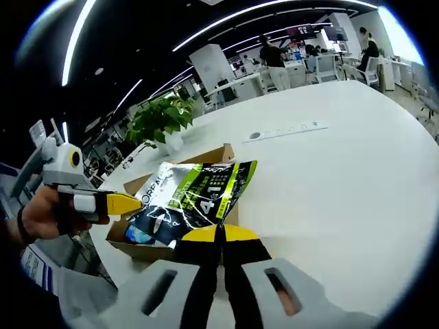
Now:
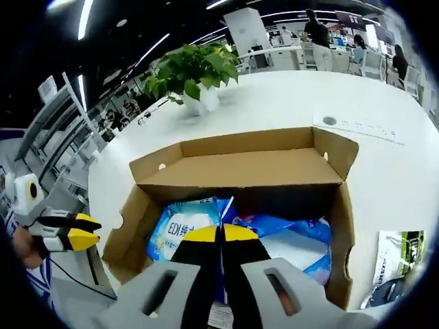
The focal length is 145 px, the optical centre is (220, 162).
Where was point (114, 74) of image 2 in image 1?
[95, 121]
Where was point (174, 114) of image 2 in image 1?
[151, 157]
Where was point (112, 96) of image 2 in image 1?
[94, 144]
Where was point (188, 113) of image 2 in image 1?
[160, 154]
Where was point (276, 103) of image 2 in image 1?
[221, 134]
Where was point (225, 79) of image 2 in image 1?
[184, 124]
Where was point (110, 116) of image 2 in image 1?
[95, 164]
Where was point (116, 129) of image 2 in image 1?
[104, 174]
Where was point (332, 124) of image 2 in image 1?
[256, 137]
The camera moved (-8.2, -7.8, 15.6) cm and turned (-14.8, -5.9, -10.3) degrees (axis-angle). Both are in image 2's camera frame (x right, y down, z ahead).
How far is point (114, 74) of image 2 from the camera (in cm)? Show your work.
Same point in image 1: (95, 121)
Lens distortion: too large to triangulate
Depth ≈ 381.3 cm
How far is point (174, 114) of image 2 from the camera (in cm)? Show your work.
Same point in image 1: (151, 157)
Lens distortion: too large to triangulate
Depth ≈ 72.5 cm
